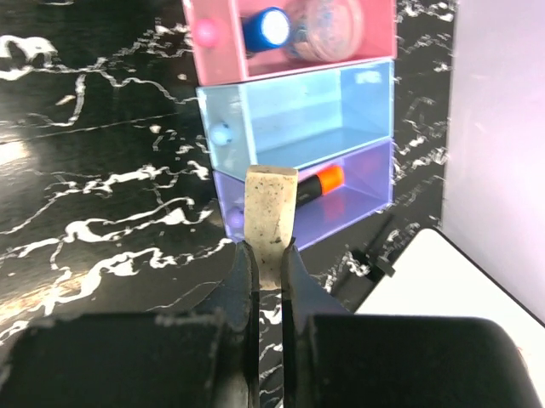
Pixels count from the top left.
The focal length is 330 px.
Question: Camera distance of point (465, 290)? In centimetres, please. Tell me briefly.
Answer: 48 centimetres from the camera.

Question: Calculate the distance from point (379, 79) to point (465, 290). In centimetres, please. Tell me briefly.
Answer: It comes to 34 centimetres.

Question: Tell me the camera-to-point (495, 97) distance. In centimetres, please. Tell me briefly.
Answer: Somewhere near 46 centimetres.

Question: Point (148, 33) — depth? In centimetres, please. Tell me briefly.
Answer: Depth: 25 centimetres.

